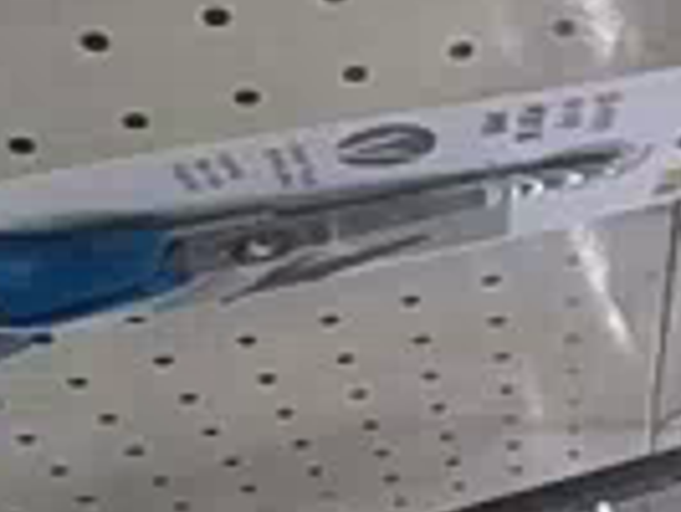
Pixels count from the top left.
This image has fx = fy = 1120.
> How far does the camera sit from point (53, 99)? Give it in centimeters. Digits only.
29.5
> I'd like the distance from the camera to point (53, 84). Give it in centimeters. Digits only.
29.0
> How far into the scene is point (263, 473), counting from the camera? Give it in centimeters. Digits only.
48.5
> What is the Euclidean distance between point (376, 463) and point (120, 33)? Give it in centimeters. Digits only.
27.5
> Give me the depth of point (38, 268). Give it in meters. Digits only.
0.202
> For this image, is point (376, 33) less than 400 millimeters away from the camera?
Yes.
